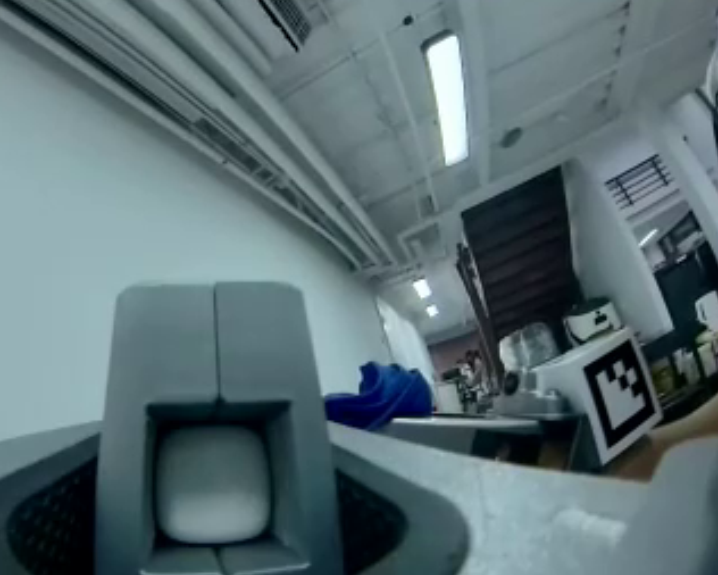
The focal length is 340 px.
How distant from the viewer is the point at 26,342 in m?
0.529

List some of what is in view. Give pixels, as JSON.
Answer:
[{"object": "handle", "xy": [219, 492]}]

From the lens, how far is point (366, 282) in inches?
179.24

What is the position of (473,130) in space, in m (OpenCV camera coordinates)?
(0.935, -1.146, 2.639)

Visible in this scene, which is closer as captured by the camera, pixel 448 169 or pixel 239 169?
pixel 239 169

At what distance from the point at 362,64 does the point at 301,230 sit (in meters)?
1.407

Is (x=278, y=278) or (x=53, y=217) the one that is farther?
(x=278, y=278)

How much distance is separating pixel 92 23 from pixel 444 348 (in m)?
6.390

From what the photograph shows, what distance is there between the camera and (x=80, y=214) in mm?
785

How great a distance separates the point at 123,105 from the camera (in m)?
1.140

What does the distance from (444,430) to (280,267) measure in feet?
6.704

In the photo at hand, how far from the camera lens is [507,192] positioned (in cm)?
395.8

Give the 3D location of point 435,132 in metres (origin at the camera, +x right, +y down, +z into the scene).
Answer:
(0.664, -1.193, 2.751)

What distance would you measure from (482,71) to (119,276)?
2350mm

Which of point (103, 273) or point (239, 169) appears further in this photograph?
point (239, 169)

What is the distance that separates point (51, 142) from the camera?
0.722 metres

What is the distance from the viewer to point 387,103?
90.60 inches

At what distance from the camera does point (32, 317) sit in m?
0.562
